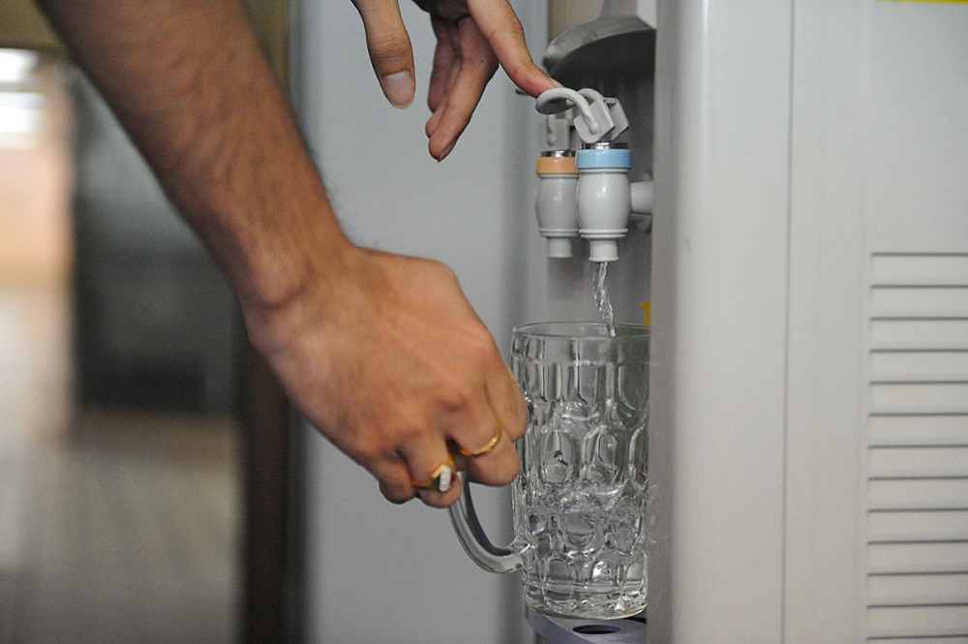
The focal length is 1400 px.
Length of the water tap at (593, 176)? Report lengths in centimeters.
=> Approximately 8cm
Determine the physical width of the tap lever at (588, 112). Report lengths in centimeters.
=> Approximately 2cm
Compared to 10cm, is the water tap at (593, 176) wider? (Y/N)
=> N
